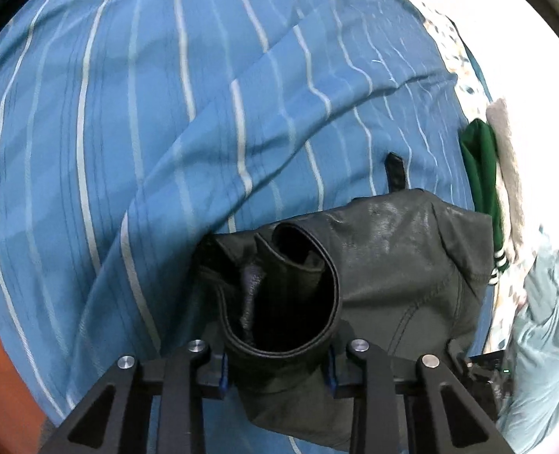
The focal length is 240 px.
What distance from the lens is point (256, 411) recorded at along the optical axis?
0.096 metres

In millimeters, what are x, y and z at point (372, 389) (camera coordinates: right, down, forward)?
(25, 43, 51)

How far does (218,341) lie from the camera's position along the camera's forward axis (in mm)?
77

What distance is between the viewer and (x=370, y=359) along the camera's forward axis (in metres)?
0.063

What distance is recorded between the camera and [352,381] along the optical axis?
0.062 meters

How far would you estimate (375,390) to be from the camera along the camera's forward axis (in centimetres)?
5.0

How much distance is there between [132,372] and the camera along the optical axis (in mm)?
54

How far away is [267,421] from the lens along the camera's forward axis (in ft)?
0.313

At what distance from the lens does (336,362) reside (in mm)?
70

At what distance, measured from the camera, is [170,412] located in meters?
0.042
